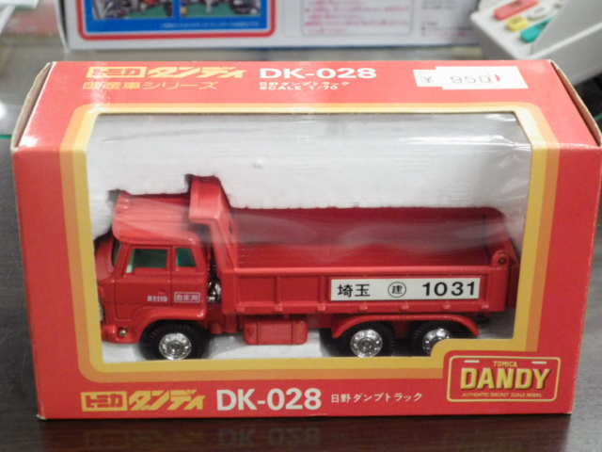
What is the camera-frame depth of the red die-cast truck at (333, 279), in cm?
32.7
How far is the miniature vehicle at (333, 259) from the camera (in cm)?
32.7
